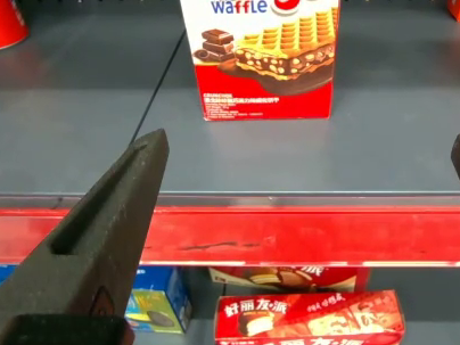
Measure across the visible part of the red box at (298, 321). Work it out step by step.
Physical size ≈ 25.3 cm
Opposite edges: (215, 321), (403, 321)
Apparent size = 403 - 215 = 188 px
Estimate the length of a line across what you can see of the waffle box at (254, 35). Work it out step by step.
Physical size ≈ 10.1 cm
Opposite edges: (187, 35), (336, 35)
Apparent size = 336 - 187 = 149 px
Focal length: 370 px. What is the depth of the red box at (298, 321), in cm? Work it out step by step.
Distance = focal length * physical size / apparent size = 370 * 25.3 / 188 = 49.8 cm
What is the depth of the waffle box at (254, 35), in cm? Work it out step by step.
Distance = focal length * physical size / apparent size = 370 * 10.1 / 149 = 25.1 cm
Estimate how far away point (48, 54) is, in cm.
37.8
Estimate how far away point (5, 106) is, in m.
0.314
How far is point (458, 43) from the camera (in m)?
0.383
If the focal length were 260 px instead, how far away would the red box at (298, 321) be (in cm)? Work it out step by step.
Distance = focal length * physical size / apparent size = 260 * 25.3 / 188 = 35.0 cm
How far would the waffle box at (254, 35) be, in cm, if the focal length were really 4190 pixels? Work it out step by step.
Distance = focal length * physical size / apparent size = 4190 * 10.1 / 149 = 284.0 cm
